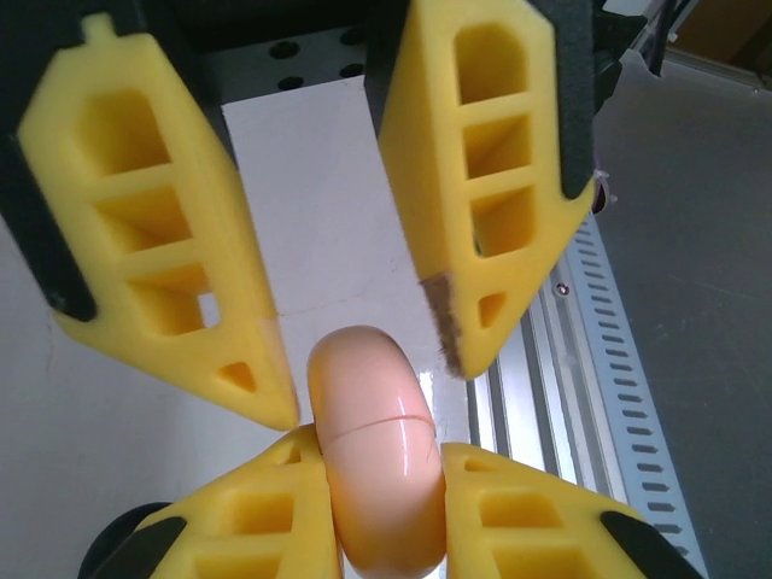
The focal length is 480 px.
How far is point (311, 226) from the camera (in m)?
0.317
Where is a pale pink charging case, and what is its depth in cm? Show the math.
Pixel: (372, 465)
Edge pixels: (325, 464), (436, 442)
Size in the image = √((436 − 325)² + (464 − 442)²) = 113 px
Physical size ≈ 1.8 cm
Distance = focal length × physical size ÷ size in the image = 480 × 1.8 ÷ 113 = 7.6 cm
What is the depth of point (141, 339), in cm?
6.9
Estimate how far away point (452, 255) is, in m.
0.074
